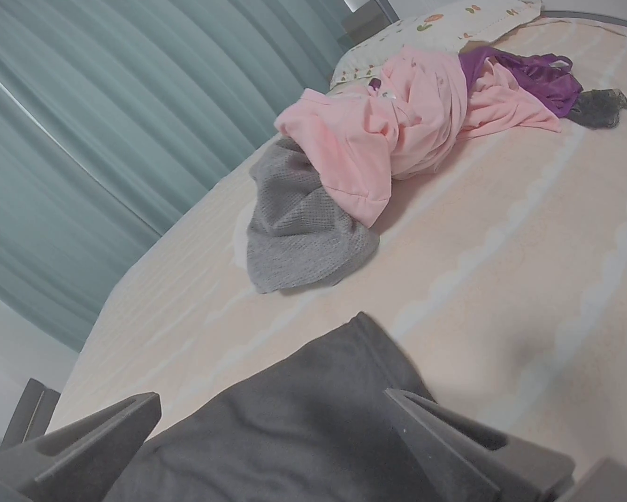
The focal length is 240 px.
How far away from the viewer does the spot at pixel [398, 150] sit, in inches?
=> Approximately 7.6 in.
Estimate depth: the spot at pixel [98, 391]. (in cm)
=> Approximately 32.1 cm.
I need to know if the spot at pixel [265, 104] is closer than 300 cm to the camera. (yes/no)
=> Yes.
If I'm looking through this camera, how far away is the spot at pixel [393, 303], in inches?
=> Approximately 6.6 in.
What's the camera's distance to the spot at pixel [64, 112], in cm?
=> Approximately 79.4 cm.
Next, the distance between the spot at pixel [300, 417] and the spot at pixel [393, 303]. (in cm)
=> Approximately 9.7 cm.
